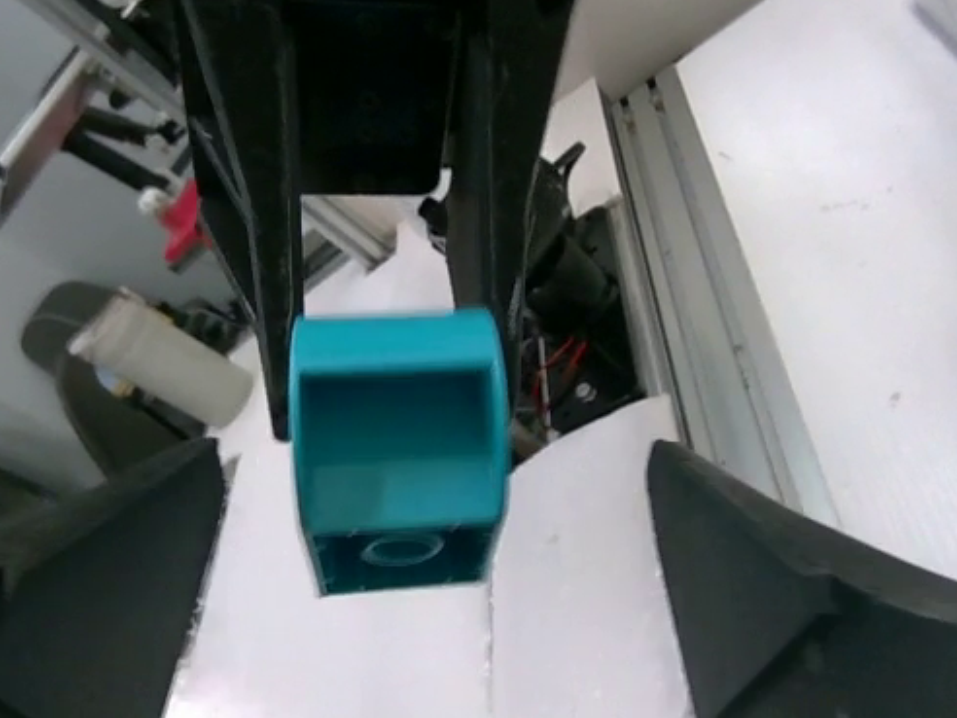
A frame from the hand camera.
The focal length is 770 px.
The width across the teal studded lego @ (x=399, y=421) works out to 3.2 centimeters.
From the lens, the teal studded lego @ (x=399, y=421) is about 11.5 centimeters away.
